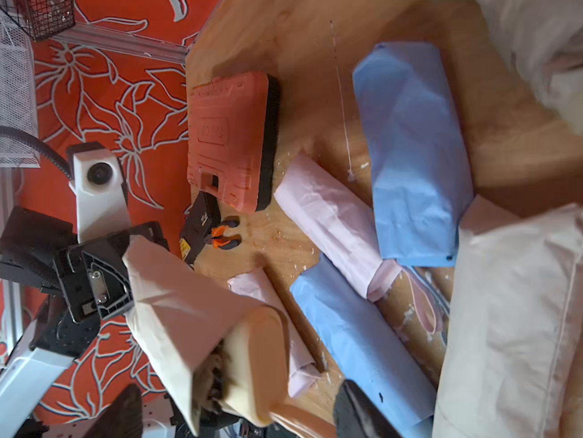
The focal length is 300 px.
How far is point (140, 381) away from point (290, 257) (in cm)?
62.5

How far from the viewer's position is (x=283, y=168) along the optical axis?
1.495ft

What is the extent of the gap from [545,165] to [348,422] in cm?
22.2

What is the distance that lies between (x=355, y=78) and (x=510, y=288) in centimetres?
18.7

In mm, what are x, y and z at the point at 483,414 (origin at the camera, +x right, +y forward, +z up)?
(117, 209, -114)

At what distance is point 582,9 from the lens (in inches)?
7.05

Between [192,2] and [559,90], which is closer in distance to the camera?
[559,90]

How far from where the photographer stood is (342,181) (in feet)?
1.197

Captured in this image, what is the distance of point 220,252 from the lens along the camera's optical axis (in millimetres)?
657

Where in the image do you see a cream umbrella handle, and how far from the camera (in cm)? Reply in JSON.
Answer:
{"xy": [258, 359], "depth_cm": 13.2}

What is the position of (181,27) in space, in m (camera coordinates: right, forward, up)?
(-0.277, 0.722, 0.442)

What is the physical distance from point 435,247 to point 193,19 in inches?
28.85

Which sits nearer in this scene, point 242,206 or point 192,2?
point 242,206

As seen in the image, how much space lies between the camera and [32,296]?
60.7cm

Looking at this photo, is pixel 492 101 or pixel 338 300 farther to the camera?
pixel 338 300

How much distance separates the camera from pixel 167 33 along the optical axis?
2.414 ft

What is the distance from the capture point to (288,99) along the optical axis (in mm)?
440

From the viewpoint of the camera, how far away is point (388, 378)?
269 mm
